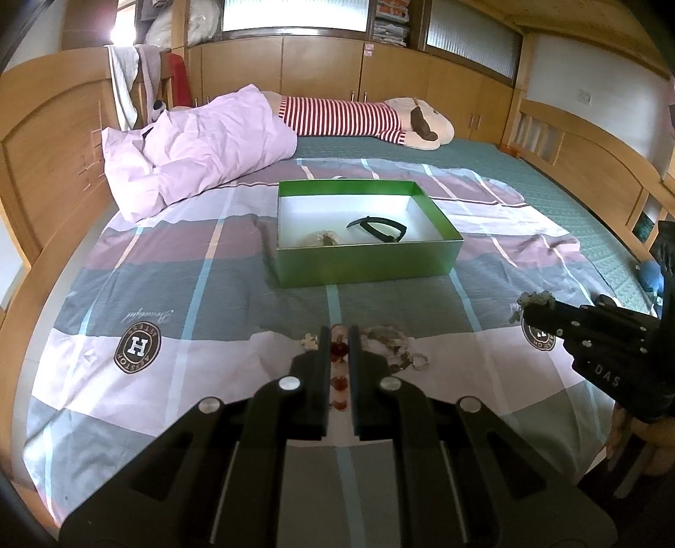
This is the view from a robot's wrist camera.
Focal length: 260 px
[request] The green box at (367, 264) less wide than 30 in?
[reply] Yes.
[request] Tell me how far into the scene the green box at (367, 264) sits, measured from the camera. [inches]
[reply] 13.9 in, roughly.
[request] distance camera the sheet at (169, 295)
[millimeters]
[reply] The depth is 325 mm.
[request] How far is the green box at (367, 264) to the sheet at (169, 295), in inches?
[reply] Best guess: 11.6 in.
